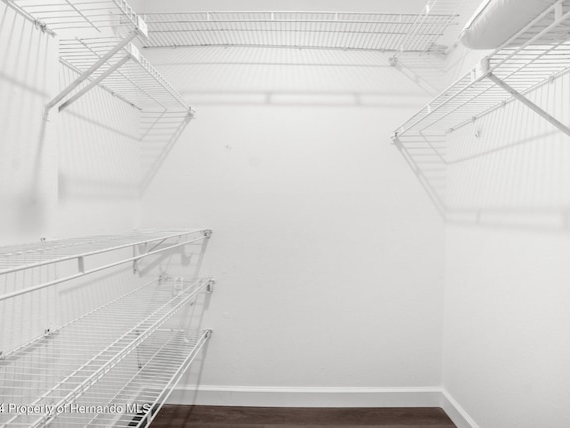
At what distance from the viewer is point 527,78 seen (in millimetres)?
1117

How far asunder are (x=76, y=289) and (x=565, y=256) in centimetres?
165

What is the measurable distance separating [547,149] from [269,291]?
1.34 m

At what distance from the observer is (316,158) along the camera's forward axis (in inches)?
69.2

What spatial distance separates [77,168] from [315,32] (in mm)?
1307

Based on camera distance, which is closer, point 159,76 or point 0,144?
point 0,144

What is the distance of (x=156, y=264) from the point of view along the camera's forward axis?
1.76 meters

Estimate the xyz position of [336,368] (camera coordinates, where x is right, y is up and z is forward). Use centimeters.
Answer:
(28, -83, 174)

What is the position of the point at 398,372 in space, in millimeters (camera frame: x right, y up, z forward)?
(616, -855, 1747)

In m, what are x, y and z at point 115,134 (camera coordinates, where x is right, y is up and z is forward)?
(-0.80, 0.37, 1.53)

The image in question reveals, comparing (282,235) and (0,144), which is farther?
(282,235)

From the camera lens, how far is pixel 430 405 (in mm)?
1736

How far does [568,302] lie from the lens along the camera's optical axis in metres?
0.99

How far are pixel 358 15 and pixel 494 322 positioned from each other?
151 cm

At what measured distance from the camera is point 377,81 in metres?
1.76

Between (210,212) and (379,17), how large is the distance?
134 cm

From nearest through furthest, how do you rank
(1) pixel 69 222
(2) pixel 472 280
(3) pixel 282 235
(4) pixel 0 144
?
(4) pixel 0 144, (1) pixel 69 222, (2) pixel 472 280, (3) pixel 282 235

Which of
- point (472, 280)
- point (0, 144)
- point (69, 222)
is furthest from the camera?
point (472, 280)

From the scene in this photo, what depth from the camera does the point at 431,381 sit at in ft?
5.75

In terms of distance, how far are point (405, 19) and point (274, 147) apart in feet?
3.04

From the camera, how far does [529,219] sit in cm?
114

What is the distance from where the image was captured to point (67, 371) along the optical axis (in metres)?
1.06

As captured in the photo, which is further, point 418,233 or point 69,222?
point 418,233
